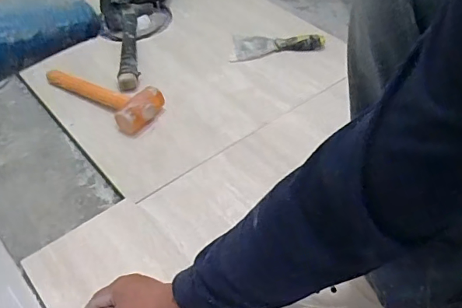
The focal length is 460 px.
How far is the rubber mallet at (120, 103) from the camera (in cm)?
94.2
